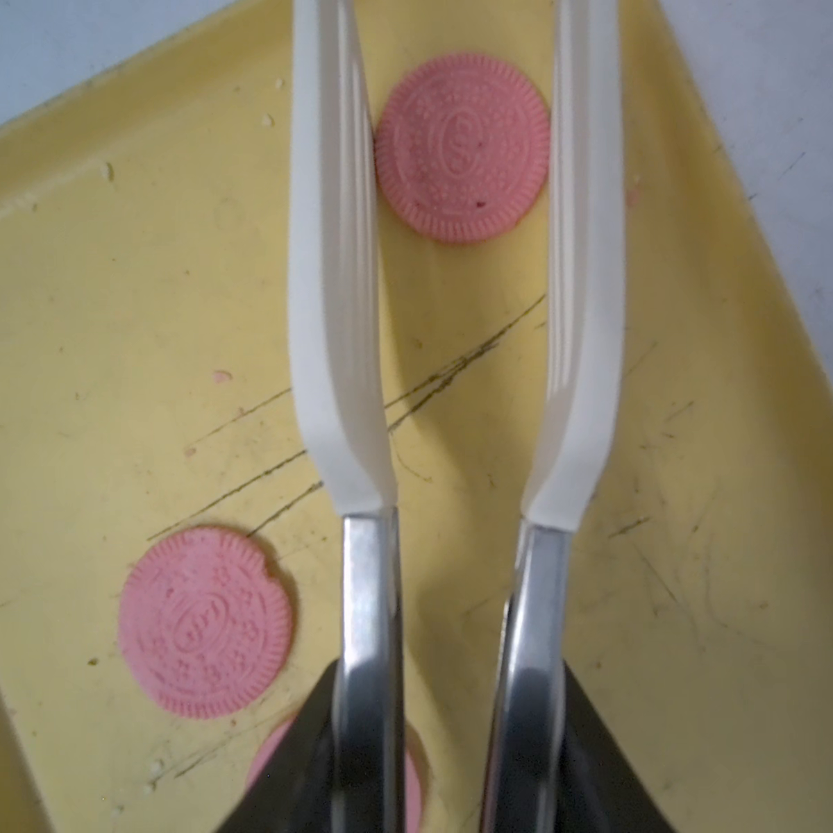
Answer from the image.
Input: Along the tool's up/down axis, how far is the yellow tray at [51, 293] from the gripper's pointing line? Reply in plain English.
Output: Roughly 6.1 centimetres up.
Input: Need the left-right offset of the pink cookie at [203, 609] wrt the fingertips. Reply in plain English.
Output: Roughly 6.0 centimetres left for the pink cookie at [203, 609].
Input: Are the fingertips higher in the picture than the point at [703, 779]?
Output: Yes.
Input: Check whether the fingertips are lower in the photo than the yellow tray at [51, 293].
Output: Yes.
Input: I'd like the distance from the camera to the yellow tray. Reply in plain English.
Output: Around 12.0 centimetres.
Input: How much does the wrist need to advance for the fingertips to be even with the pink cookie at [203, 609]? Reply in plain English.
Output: 1.9 centimetres or so.
